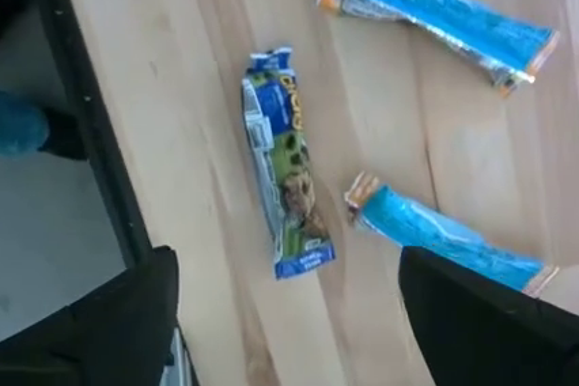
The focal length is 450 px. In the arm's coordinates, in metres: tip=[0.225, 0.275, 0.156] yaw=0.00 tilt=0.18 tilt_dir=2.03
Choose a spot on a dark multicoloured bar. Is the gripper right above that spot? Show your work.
Dark multicoloured bar: pixel (286, 185)
Spot straight below the gripper: (297, 177)
Error right in the image ≈ -0.006 m
Error up in the image ≈ -0.004 m
Image right, in the arm's axes = (cos(yaw), sin(yaw)) = (cos(0.00), sin(0.00)) = (1.000, 0.000)
Image up, in the arm's axes = (-sin(yaw), cos(yaw)) = (0.000, 1.000)
Move = error right × image right + error up × image up = -0.006 × (1.000, 0.000) + (-0.004) × (0.000, 1.000) = (-0.006, -0.004) m
New position = tip + move = (0.225, 0.275) + (-0.006, -0.004) = (0.219, 0.271) m
Length of the move = √((-0.006)² + (-0.004)²) = 0.007 m
Lined up (within 0.02 m)? 0.007 < 0.02, so yes
